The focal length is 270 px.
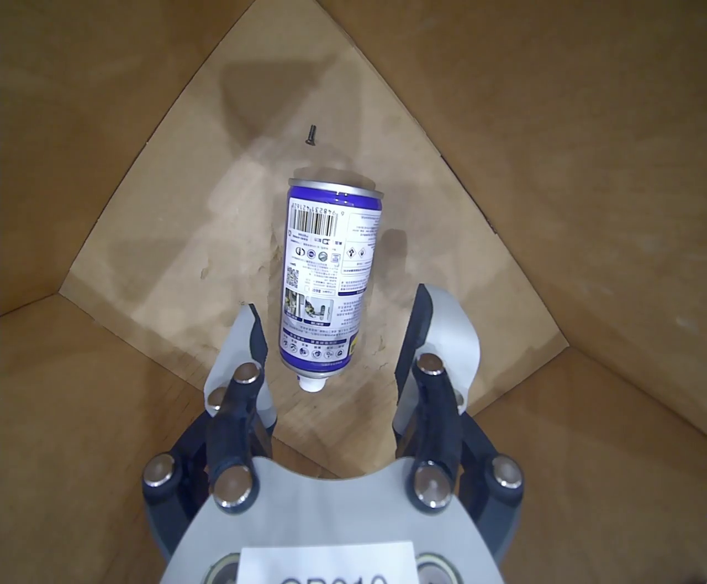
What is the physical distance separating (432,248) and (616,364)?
0.130 m

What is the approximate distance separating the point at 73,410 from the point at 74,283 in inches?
3.09

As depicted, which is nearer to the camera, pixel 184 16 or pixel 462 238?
pixel 184 16

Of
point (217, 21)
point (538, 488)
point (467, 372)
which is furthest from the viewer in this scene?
point (538, 488)

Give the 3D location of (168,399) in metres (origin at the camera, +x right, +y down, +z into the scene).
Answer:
(-0.114, 0.073, 0.172)

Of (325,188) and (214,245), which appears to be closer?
(325,188)

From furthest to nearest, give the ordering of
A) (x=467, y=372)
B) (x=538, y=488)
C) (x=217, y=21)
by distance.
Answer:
(x=538, y=488) → (x=217, y=21) → (x=467, y=372)

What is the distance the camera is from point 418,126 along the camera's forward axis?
0.140 m

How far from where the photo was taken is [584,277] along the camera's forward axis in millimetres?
115

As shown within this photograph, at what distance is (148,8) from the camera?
7.9 centimetres

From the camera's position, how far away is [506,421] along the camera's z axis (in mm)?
187

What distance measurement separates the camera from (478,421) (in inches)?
8.02

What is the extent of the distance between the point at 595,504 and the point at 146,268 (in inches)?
10.79

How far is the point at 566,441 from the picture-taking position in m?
0.149

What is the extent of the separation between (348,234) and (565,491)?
17.5 cm

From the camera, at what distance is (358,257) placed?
117 millimetres

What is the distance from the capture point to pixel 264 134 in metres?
0.139

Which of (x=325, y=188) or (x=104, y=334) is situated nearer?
(x=325, y=188)

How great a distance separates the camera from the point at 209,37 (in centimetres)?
11.3

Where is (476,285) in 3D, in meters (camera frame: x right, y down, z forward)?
(0.089, -0.001, 0.178)

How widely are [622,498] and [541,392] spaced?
77mm

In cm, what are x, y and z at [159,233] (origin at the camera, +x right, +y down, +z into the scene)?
(-10.7, -3.1, 15.4)

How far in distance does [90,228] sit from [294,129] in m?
0.129
